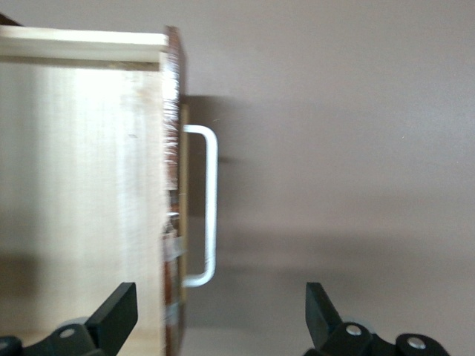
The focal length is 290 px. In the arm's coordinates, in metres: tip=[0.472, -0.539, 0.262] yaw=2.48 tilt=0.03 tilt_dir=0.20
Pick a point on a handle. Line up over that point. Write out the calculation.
Handle: pixel (194, 279)
Going straight down, the gripper lands at: (236, 202)
Offset right in the picture ≈ -0.045 m
Offset up in the picture ≈ -0.063 m
Picture right, in the arm's axes = (cos(yaw), sin(yaw)) = (cos(2.48), sin(2.48)) = (-0.789, 0.614)
Picture up, in the arm's axes = (-sin(yaw), cos(yaw)) = (-0.614, -0.789)
Move = offset right × picture right + offset up × picture up = -0.045 × (-0.789, 0.614) + (-0.063) × (-0.614, -0.789) = (0.074, 0.022) m
Target = tip + move = (0.472, -0.539) + (0.074, 0.022) = (0.546, -0.517) m
Length of the move = √(0.074² + 0.022²) = 0.077 m
Already lined up (within 0.02 m)? 0.077 ≥ 0.02, so no
